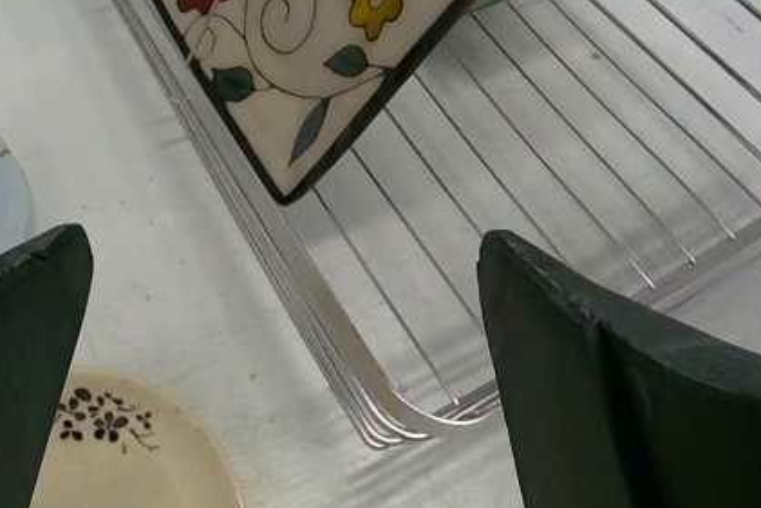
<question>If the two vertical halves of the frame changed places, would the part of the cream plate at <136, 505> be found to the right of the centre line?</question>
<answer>yes</answer>
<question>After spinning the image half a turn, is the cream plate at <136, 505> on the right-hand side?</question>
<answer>yes</answer>
